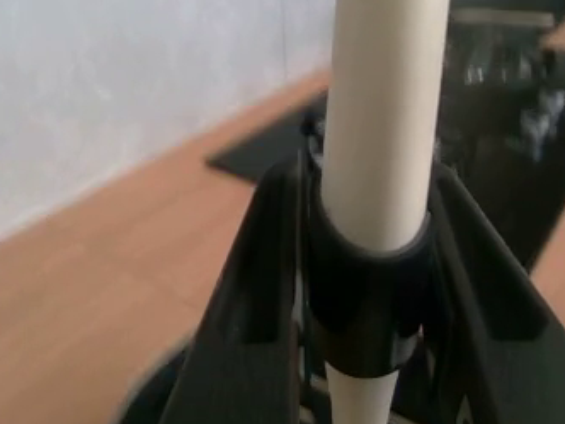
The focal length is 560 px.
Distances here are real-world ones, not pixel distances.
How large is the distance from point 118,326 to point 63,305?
2.64 inches

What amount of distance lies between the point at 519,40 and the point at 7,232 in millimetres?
733

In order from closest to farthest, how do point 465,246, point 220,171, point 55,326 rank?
point 465,246 < point 55,326 < point 220,171

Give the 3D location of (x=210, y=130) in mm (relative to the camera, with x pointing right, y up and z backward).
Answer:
(-96, 112, -758)

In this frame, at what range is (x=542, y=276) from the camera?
19.15 inches

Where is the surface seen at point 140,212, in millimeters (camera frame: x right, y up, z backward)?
(-157, 1, -630)

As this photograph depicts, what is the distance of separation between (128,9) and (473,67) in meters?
0.480

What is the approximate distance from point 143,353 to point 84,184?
258mm

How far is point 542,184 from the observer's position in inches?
23.70

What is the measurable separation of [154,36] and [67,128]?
0.481ft

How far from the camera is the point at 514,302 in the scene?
0.275 ft

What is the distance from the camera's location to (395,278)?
93 mm

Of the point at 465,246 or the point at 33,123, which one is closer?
the point at 465,246

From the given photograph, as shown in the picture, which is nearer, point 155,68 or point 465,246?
point 465,246

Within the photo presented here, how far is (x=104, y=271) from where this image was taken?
22.43 inches

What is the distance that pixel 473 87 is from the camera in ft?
2.550

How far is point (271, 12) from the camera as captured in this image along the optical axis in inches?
30.53

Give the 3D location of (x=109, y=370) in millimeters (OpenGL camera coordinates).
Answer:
(-144, -133, -477)

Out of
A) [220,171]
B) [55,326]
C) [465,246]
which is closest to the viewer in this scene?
[465,246]

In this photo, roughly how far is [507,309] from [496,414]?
0.020 metres

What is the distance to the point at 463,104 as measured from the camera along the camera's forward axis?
76.0cm

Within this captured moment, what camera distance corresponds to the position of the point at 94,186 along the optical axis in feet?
2.198

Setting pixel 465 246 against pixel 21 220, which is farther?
pixel 21 220
